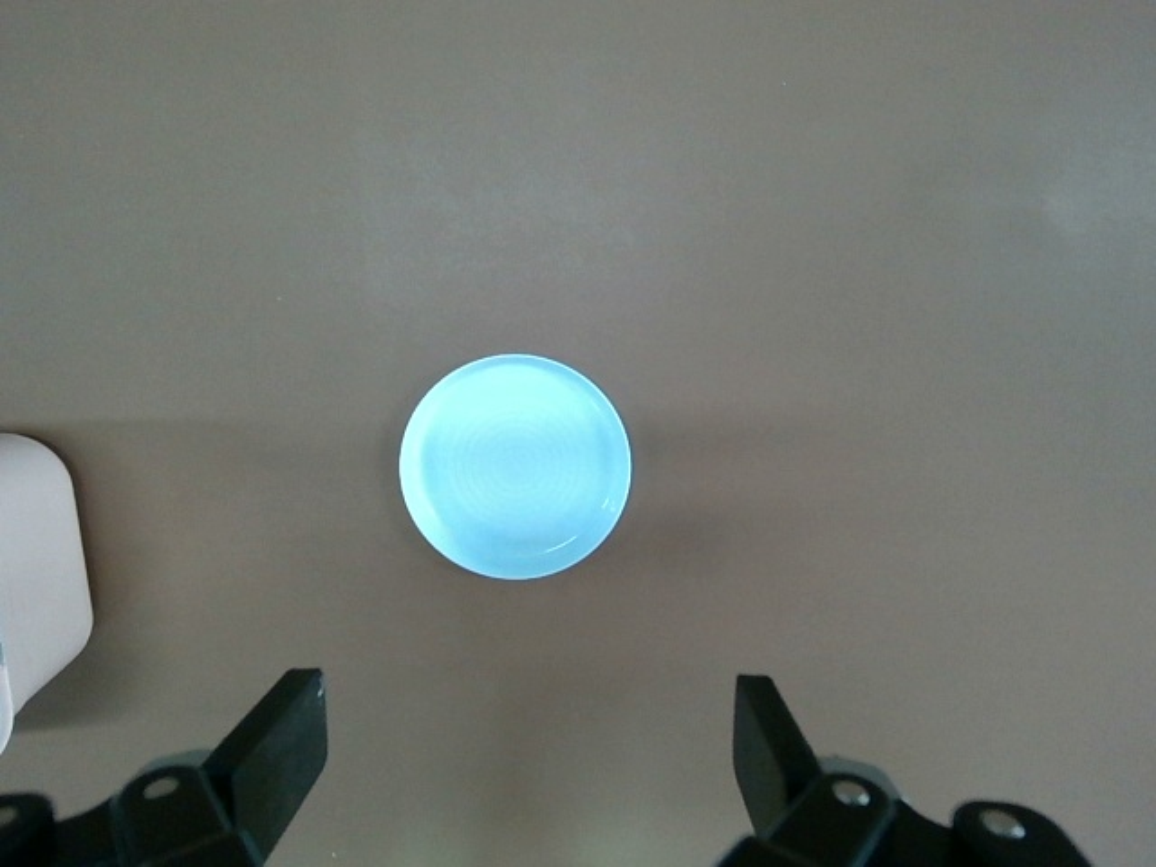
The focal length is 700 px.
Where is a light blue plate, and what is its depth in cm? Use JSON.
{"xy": [515, 447], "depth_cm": 57.2}
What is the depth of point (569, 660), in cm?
61.2
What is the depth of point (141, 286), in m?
0.534
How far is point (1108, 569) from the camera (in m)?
0.632
